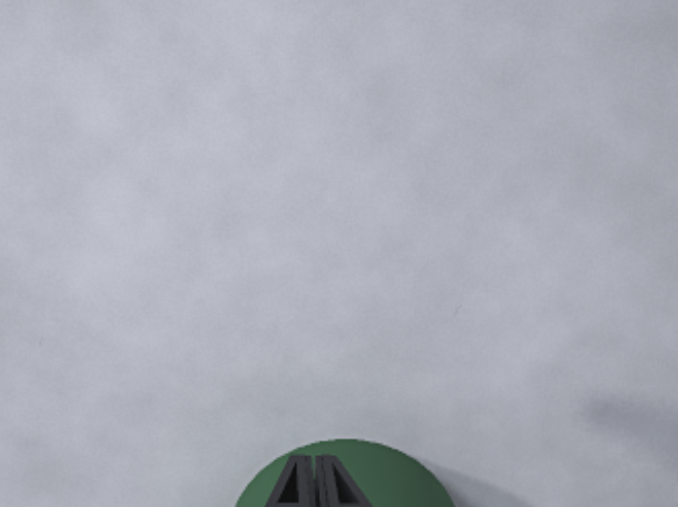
Prompt: what's the side-to-side gap from the fingers to the roll of tape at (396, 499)
In inches, please.
Response: Roughly 1.4 inches to the right.

Prompt: If the jaws kept going straight ahead, would they pass within 2 inches of the point at (462, 271)?
Response: No

